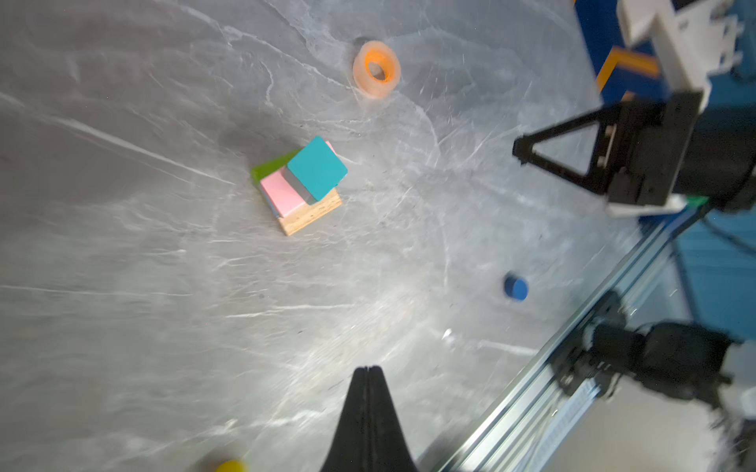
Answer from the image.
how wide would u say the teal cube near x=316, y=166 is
0.030m
